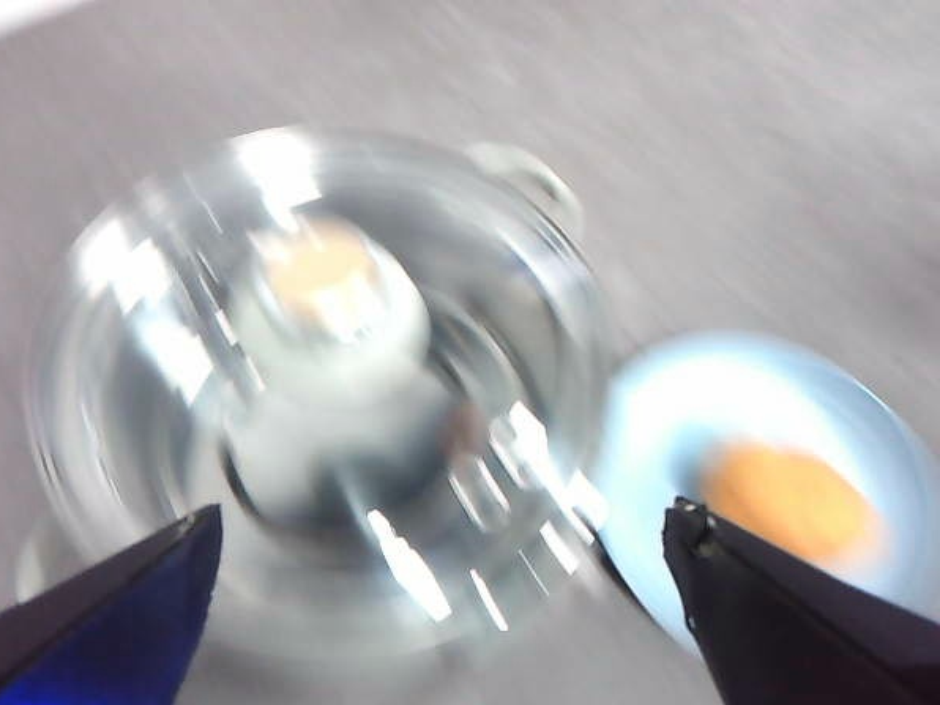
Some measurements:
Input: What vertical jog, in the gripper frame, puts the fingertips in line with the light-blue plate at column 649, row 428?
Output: Down 10.7 cm.
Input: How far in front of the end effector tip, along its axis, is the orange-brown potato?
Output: 21.0 cm.
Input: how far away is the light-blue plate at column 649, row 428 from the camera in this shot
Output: 43.1 cm.
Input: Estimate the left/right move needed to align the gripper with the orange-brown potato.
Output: Right 17.8 cm.
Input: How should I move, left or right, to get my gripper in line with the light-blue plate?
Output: Right.
